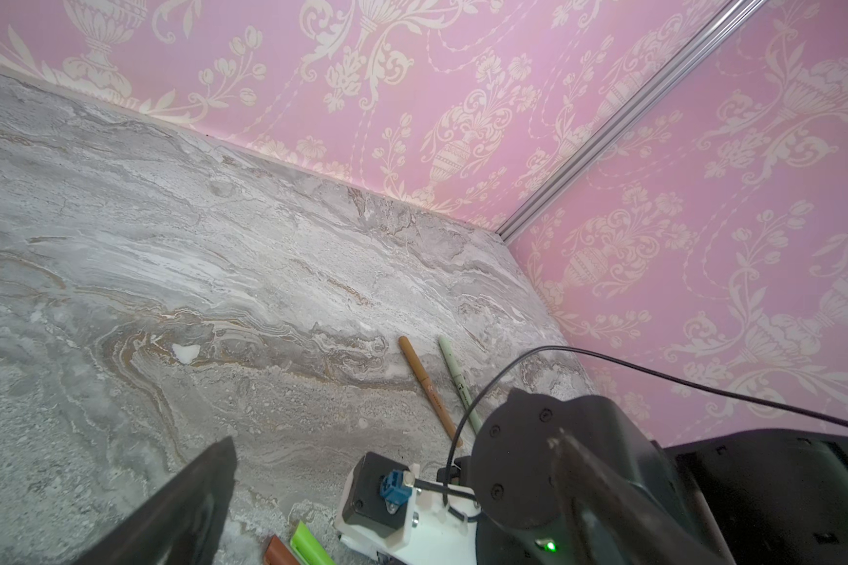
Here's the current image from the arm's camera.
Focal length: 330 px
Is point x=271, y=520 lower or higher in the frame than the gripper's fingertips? Point x=271, y=520 is lower in the frame.
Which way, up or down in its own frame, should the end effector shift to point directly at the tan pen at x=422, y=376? You'd move down.
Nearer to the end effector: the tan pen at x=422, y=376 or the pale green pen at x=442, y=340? It would be the tan pen.
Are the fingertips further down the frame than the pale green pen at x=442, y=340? Yes.
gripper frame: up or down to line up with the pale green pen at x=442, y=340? Go down.
